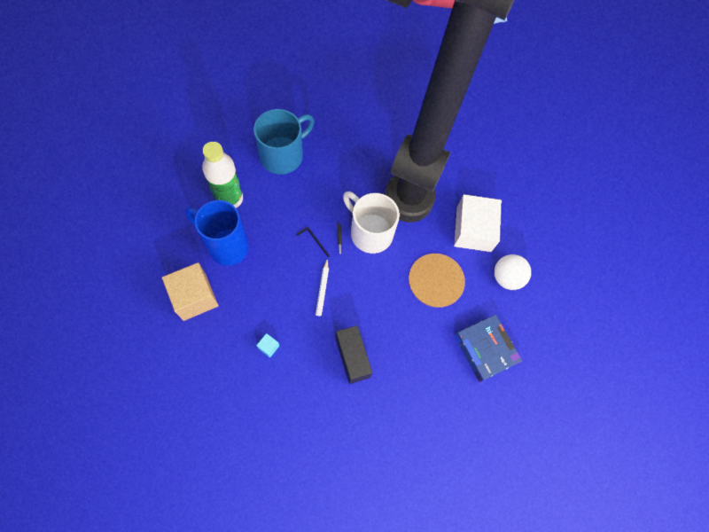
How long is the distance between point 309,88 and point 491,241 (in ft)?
1.570

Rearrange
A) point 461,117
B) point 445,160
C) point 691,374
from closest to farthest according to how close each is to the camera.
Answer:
point 445,160 < point 691,374 < point 461,117

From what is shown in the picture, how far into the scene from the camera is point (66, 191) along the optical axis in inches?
38.57

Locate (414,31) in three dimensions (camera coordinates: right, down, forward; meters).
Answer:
(0.128, -0.501, 1.156)

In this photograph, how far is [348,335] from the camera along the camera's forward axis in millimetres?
861

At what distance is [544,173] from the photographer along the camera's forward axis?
41.36 inches

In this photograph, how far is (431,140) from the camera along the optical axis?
801 mm

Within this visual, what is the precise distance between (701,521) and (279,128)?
0.962 metres

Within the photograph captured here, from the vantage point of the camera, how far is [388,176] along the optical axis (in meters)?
1.028

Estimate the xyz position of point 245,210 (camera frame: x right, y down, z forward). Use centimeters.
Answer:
(-20.0, -10.1, 98.7)

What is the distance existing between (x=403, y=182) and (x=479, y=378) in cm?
35.0

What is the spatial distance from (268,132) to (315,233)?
0.215 meters

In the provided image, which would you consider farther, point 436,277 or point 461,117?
point 461,117

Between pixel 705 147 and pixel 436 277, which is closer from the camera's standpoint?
pixel 436 277

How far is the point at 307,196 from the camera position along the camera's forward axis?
1004 millimetres

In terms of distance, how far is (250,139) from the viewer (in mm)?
1040

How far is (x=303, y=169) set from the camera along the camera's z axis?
1.023 meters

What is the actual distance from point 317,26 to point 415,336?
691mm

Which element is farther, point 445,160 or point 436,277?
point 436,277

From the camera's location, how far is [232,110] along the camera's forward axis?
1.061 m

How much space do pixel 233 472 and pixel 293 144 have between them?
54.7 cm

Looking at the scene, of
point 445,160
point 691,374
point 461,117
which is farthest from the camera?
point 461,117

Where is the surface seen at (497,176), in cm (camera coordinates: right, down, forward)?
(27.6, -17.3, 104.2)
